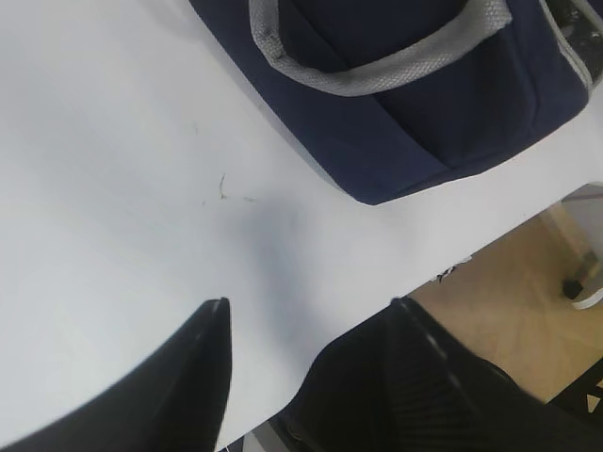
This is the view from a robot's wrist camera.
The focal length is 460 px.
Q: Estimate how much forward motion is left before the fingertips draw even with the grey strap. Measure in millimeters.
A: About 107 mm
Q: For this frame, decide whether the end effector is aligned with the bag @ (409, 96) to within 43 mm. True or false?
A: False
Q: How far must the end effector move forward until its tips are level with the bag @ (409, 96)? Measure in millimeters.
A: About 155 mm
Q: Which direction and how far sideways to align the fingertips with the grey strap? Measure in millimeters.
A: Right: 70 mm
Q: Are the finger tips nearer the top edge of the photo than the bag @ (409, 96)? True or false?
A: False
